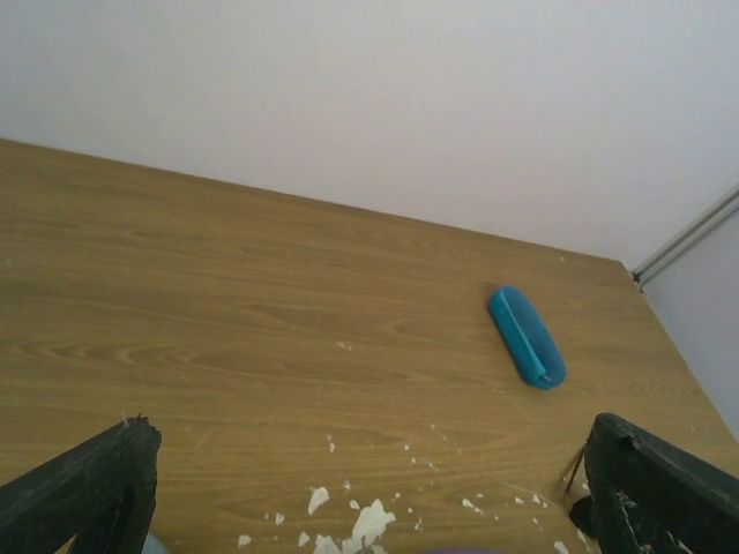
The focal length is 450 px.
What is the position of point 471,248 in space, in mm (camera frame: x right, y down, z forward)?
(175, -56, 764)

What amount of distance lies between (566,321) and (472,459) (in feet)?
1.098

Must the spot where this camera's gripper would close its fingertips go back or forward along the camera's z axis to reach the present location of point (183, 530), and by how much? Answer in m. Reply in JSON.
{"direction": "forward", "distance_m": 0.271}

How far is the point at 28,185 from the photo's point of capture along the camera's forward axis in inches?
20.53

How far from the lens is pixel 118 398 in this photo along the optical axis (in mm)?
412

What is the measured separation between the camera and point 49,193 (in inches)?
20.64

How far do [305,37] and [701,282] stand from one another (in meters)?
0.827

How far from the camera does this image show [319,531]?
40.4 centimetres

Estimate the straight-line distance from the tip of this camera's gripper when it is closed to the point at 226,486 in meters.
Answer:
0.361

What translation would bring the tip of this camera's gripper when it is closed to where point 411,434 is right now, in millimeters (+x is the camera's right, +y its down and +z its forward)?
(48, 134, 404)

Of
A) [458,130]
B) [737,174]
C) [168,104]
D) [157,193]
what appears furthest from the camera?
[737,174]

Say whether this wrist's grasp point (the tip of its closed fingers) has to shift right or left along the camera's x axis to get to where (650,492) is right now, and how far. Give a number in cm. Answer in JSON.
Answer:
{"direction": "right", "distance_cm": 4.5}

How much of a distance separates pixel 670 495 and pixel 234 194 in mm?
635

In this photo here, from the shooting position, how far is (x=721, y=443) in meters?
0.683

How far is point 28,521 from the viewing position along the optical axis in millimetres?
61

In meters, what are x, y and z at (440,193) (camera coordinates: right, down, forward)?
(0.115, -0.140, 0.719)

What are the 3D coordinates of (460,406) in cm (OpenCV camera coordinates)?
(11.2, 15.1, 54.8)

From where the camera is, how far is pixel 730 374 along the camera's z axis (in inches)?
30.64

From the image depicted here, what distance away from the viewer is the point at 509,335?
0.634 metres

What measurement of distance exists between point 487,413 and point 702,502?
0.522 meters

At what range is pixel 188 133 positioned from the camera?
1.906ft

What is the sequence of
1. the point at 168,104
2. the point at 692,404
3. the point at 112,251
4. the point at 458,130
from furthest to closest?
the point at 692,404
the point at 458,130
the point at 168,104
the point at 112,251

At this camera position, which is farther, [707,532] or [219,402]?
[219,402]

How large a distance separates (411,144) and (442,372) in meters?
0.317

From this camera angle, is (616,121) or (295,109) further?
(616,121)

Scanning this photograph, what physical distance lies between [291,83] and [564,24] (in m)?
0.331
